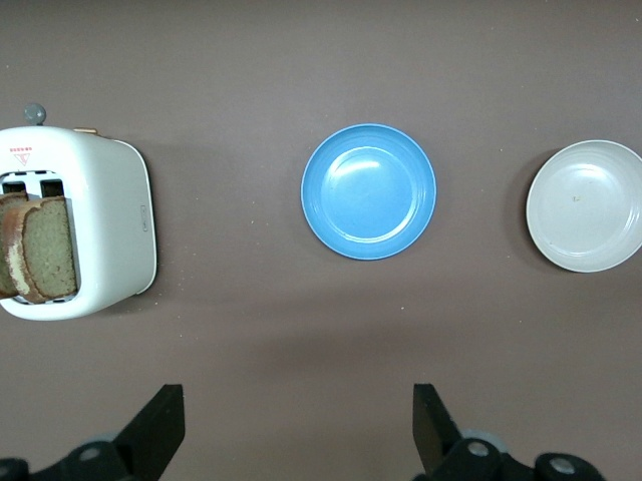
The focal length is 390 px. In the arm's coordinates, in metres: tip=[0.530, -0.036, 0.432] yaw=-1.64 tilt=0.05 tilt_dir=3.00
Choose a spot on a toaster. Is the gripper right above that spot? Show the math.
Toaster: pixel (90, 234)
Going straight down, the gripper lands at: (318, 245)
Error right in the image ~ -0.255 m
Error up in the image ~ 0.040 m
Image right, in the arm's axes = (cos(yaw), sin(yaw)) = (cos(-1.64), sin(-1.64)) = (-0.069, -0.998)
Image up, in the arm's axes = (-sin(yaw), cos(yaw)) = (0.998, -0.069)
Move = error right * image right + error up * image up = -0.255 * (-0.069, -0.998) + 0.040 * (0.998, -0.069) = (0.058, 0.252) m
Target = tip + move = (0.530, -0.036) + (0.058, 0.252) = (0.588, 0.216) m
Length of the move = sqrt(0.058**2 + 0.252**2) = 0.259 m
Lined up (within 0.02 m)? 0.259 >= 0.02, so no
